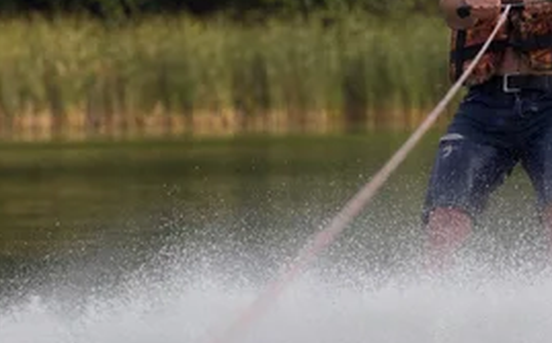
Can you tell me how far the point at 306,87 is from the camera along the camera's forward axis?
2672 inches

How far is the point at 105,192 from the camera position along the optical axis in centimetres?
4555

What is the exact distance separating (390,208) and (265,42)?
30.5 m

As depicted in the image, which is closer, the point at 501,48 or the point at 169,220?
the point at 501,48

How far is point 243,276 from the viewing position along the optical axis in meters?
19.4

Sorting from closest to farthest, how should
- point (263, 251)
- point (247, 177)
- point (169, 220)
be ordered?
point (263, 251), point (169, 220), point (247, 177)

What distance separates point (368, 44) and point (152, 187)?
25442 mm

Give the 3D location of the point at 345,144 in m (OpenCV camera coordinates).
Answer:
(0.69, -0.26, 58.72)

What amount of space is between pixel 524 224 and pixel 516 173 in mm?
15663

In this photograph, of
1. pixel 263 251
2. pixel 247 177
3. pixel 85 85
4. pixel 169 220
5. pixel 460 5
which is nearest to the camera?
pixel 460 5

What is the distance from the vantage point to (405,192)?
1770 inches

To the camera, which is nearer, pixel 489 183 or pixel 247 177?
pixel 489 183

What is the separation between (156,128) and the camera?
67.1 meters

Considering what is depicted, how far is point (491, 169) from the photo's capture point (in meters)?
17.8

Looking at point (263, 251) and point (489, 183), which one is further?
point (263, 251)

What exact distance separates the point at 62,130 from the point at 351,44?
219 inches

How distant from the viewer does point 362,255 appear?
30.1 metres

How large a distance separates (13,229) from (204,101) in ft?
95.5

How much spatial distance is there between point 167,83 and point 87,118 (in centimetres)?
135

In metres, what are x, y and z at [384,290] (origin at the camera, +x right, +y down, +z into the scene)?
(0.31, 0.34, 16.93)

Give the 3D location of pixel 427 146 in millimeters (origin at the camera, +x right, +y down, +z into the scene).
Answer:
(1529, -248, 59678)

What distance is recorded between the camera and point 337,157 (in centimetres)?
5359

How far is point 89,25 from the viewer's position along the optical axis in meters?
74.8
